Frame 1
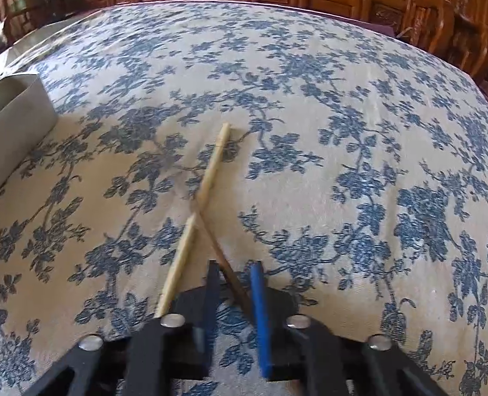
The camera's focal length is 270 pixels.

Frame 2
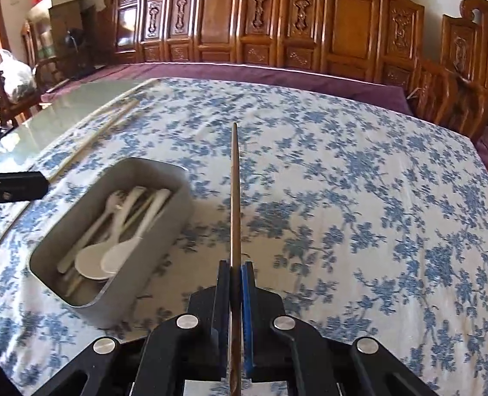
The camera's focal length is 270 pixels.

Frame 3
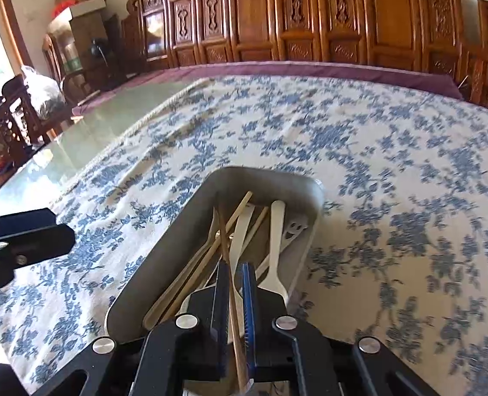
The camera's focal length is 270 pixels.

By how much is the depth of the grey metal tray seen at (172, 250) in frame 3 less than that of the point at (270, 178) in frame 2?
15.3cm
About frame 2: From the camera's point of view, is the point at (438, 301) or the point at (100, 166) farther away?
the point at (100, 166)
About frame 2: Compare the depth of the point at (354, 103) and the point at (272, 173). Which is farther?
the point at (354, 103)
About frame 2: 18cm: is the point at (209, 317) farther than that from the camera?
no
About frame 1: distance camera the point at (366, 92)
about 24.4cm
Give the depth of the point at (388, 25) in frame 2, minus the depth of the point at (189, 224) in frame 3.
64.9cm
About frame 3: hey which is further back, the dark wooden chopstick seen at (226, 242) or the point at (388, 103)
the point at (388, 103)
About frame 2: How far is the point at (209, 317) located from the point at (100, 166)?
about 43.7cm
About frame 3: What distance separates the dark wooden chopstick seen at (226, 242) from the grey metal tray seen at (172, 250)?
about 5.1cm
